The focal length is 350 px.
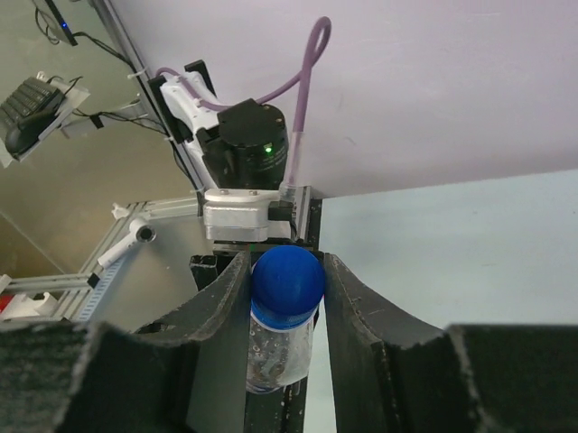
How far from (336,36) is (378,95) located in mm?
152

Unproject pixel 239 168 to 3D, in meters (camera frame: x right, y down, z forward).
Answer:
(-0.045, -0.043, 0.301)

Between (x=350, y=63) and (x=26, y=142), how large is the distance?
618 mm

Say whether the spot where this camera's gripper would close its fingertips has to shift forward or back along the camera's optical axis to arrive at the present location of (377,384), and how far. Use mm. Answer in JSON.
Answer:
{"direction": "back", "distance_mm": 91}

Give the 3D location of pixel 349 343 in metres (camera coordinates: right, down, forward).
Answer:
(0.014, 0.030, 0.085)

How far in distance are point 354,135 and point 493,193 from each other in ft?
1.083

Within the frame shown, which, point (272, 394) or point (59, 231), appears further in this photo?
point (59, 231)

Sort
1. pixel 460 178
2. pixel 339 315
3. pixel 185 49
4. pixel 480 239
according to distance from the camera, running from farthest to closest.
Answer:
pixel 460 178 > pixel 185 49 > pixel 480 239 > pixel 339 315

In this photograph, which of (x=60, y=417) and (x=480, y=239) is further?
(x=480, y=239)

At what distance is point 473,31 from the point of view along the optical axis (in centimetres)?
65.5

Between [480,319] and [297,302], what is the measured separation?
1.747ft

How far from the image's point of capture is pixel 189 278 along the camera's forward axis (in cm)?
78.6

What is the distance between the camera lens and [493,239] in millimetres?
669

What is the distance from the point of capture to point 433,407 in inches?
1.72

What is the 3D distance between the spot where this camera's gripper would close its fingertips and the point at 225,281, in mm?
46

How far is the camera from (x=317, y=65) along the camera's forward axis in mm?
732

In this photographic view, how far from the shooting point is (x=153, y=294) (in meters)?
0.777

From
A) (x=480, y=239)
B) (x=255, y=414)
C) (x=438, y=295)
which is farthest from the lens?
(x=480, y=239)

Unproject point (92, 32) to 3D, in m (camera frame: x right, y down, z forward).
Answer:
(-0.409, -0.381, 0.712)

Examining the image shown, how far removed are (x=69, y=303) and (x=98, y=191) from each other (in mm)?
512

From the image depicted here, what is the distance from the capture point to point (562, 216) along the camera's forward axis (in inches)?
26.35

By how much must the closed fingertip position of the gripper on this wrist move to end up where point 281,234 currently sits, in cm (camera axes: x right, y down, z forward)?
(-0.8, -0.5, 11.6)

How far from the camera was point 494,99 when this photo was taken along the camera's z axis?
2.409 feet

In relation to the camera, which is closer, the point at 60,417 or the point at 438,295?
the point at 60,417

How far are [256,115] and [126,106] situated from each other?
0.630 meters

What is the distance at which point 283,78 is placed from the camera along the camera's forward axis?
75.6 cm

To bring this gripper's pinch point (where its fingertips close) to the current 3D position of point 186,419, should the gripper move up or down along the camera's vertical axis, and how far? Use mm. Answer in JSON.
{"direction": "down", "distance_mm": 19}
